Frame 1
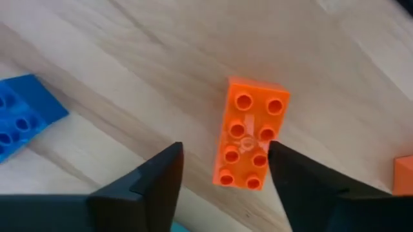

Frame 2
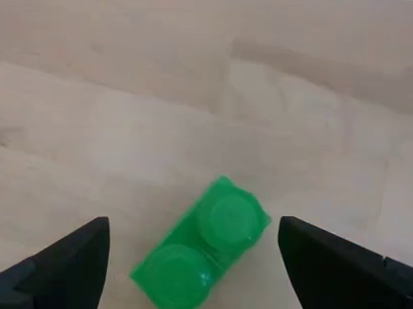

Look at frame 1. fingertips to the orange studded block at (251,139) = 2 cm
